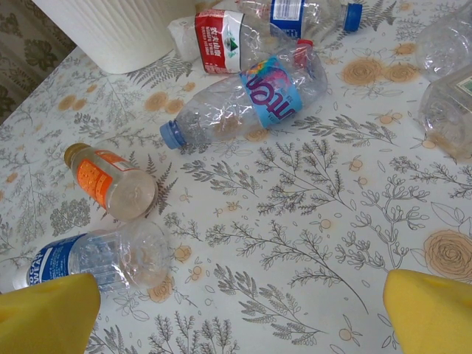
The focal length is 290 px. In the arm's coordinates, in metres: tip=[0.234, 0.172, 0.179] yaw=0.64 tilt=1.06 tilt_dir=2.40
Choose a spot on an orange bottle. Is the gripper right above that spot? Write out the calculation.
Orange bottle: at (111, 181)
Where the gripper would land: (310, 333)
Error right in the image ≈ -0.169 m
Error up in the image ≈ 0.140 m
Image right, in the arm's axes = (cos(yaw), sin(yaw)) = (cos(0.64), sin(0.64)) = (0.802, 0.597)
Image up, in the arm's axes = (-sin(yaw), cos(yaw)) = (-0.597, 0.802)
Move = error right × image right + error up × image up = -0.169 × (0.802, 0.597) + 0.140 × (-0.597, 0.802) = (-0.219, 0.011) m
New position = tip + move = (0.234, 0.172) + (-0.219, 0.011) = (0.015, 0.183) m
Distance to move = √((-0.219)² + 0.011²) = 0.219 m
Lined up (within 0.02 m)? 0.219 ≥ 0.02, so no
